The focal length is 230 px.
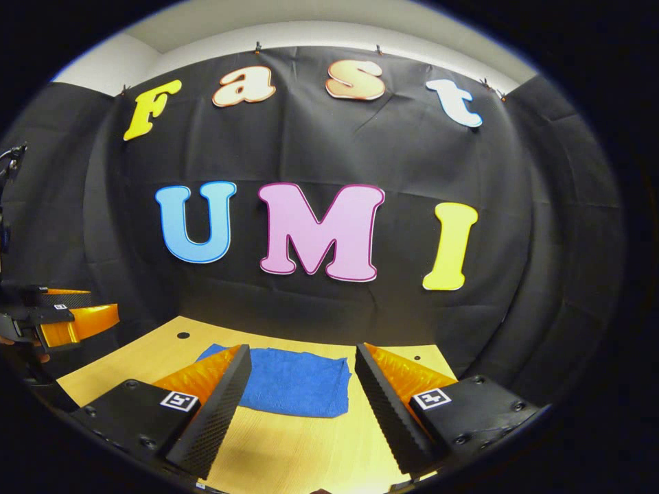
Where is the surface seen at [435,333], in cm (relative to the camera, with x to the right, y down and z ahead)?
(41.1, 35.2, 69.7)

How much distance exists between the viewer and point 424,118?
52.6 centimetres

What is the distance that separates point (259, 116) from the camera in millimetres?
555

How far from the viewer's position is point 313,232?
620 mm

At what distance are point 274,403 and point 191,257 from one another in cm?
60.5

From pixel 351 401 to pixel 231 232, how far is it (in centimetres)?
66.5

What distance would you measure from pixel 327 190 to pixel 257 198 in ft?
0.687

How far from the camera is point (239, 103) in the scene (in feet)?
1.787

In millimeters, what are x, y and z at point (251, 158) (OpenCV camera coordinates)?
(-225, -310, 588)

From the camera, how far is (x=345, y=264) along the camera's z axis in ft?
2.081

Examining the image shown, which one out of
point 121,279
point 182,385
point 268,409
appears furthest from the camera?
point 121,279

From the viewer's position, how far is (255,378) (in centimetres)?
49.2

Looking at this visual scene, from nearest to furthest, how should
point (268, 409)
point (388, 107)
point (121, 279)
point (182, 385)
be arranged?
point (182, 385), point (268, 409), point (388, 107), point (121, 279)

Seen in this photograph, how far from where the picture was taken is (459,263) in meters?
0.612

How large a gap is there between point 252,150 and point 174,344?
828 mm

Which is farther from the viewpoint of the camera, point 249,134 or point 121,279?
point 121,279

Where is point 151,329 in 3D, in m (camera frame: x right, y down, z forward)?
(-0.887, 0.488, 0.770)

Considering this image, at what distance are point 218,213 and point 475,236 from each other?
32.43 inches

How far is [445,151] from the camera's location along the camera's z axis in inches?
21.39

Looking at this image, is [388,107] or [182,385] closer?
[182,385]

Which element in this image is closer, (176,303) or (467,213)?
(467,213)

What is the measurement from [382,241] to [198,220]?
59.7 centimetres

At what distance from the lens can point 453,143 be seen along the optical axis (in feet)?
1.752
